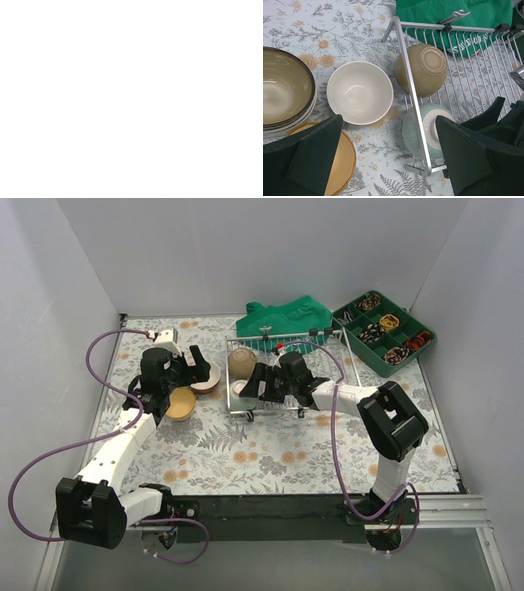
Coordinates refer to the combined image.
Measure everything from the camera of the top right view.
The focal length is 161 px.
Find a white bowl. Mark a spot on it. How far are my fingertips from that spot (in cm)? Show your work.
Where the fingertips would meet: at (388, 119), depth ≈ 14.9 cm
White bowl: at (360, 92), depth ≈ 33.1 cm
Ahead = object depth - fingertip depth = 33.1 - 14.9 = 18.2 cm
Right of the fingertips ≈ -6.1 cm
Down from the fingertips ≈ -3.3 cm
Straight-line distance = √(ahead² + right² + down²) = √(18.2² + (-6.1)² + (-3.3)²) = 19.5 cm
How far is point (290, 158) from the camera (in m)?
0.073
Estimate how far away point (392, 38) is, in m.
0.401
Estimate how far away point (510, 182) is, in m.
0.061
